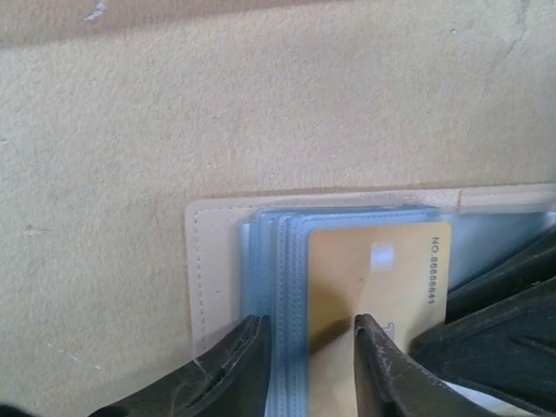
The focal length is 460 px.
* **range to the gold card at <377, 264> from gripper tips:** 0.030m
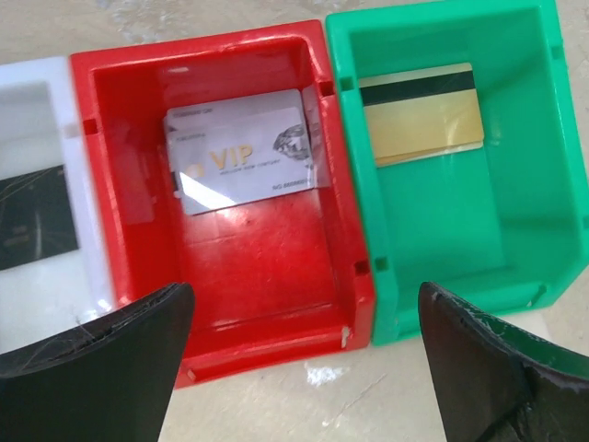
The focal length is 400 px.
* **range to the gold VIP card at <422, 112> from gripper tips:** 0.171m
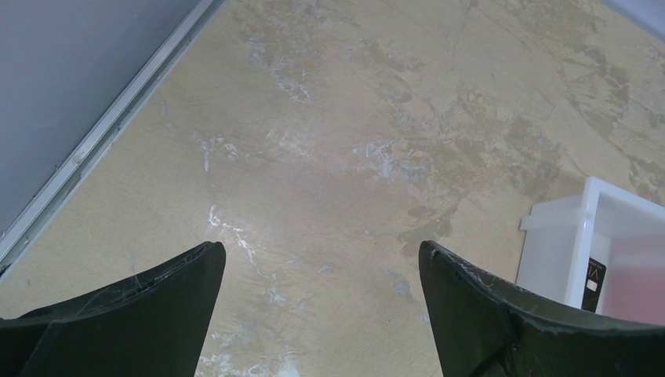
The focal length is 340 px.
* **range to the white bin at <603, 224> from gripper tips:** 0.321m
